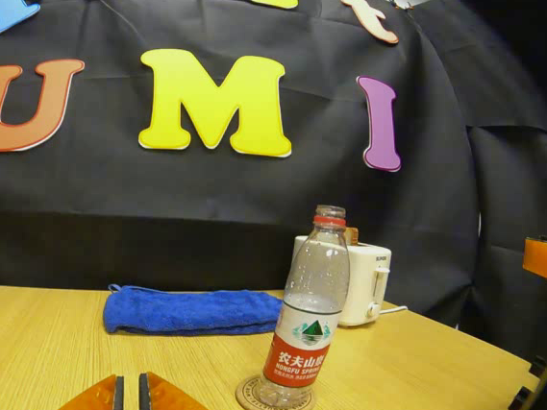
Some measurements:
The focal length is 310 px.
Operator: Now find how far the spot at (275, 104) is from the spot at (342, 363). Use centimetres. Reply in plain English.
Robot: The real-world distance between the spot at (342, 363) and the spot at (275, 104) is approximately 60.3 cm.
Operator: If I'm looking through this camera, how far away is the spot at (275, 104)? Use centimetres. Reply in plain English.
Robot: The spot at (275, 104) sits 70.2 cm from the camera.
Operator: From this vantage point, how far off is the spot at (342, 363)? Use centimetres. Reply in plain English.
Robot: The camera is separated from the spot at (342, 363) by 37.2 cm.
Operator: Say the depth of the spot at (112, 42). Use centimetres. Reply in plain English.
Robot: The spot at (112, 42) appears at a camera distance of 59.3 cm.
Operator: Estimate the extra distance from the camera to the spot at (218, 71) compared with the spot at (84, 338). Use centimetres. Reply in plain English.
Robot: From the viewpoint, the spot at (218, 71) is farther than the spot at (84, 338) by approximately 34.5 cm.
Operator: So how far away from us is the spot at (125, 263) in this picture? Use centimetres. Reply in plain English.
Robot: In this image, the depth of the spot at (125, 263) is roughly 55.2 cm.
Operator: Is the spot at (354, 274) at less than 30 cm from the camera?
Robot: no
